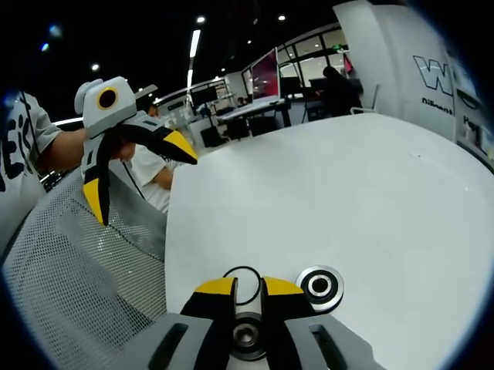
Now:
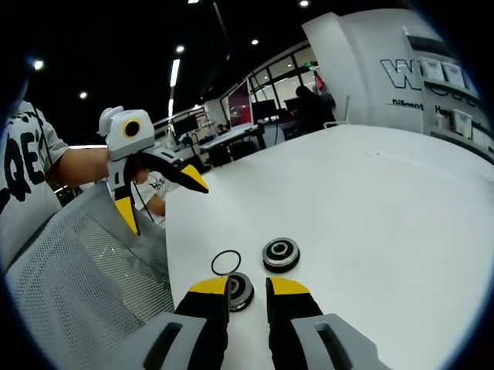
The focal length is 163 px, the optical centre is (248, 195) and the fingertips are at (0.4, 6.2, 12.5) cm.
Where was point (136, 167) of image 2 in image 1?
[119, 142]
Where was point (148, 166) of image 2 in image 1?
[131, 139]
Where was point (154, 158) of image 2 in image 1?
[139, 131]
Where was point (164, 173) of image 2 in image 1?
[147, 144]
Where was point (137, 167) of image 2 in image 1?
[121, 142]
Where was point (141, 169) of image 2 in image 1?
[125, 144]
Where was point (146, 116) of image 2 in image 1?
[124, 83]
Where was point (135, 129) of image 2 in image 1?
[111, 99]
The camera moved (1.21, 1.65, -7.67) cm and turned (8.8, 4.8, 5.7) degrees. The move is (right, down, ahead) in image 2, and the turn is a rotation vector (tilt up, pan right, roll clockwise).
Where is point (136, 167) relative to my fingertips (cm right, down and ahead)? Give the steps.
In image 1: (119, 142)
Lens distortion: too large to triangulate
Depth by eye ≈ 22.0 cm
Right of the camera ≈ -18.6 cm
Down from the camera ≈ -4.6 cm
From the fingertips = (right, down, depth) - fingertips = (-18.6, -4.6, 22.0) - (0.4, 6.2, 12.5) = (-19.0, -10.8, 9.5) cm
Would closing now pinch that exact spot? no
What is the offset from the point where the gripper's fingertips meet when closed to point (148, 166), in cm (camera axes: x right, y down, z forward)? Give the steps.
In image 1: (131, 139)
Lens distortion: too large to triangulate
Depth by eye ≈ 21.3 cm
Right of the camera ≈ -15.3 cm
Down from the camera ≈ -4.5 cm
From the fingertips = (right, down, depth) - fingertips = (-15.3, -4.5, 21.3) - (0.4, 6.2, 12.5) = (-15.7, -10.7, 8.8) cm
Would closing now pinch that exact spot? no
